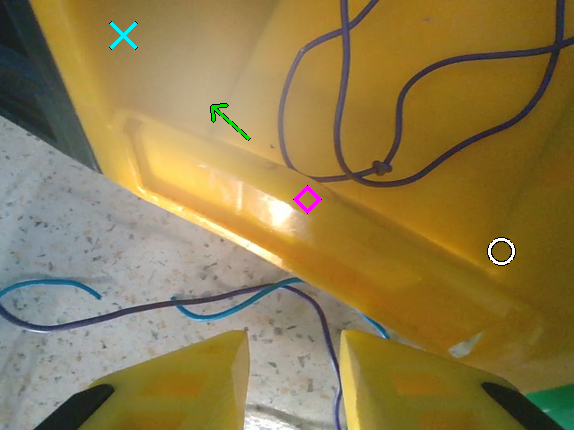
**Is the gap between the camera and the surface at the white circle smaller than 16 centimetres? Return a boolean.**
True

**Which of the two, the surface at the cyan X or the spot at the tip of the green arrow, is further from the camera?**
Probably the spot at the tip of the green arrow.

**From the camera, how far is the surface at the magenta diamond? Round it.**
About 8 centimetres from the camera.

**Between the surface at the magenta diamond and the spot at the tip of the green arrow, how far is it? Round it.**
It's about 6 centimetres.

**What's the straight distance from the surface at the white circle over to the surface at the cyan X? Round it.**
11 centimetres or so.

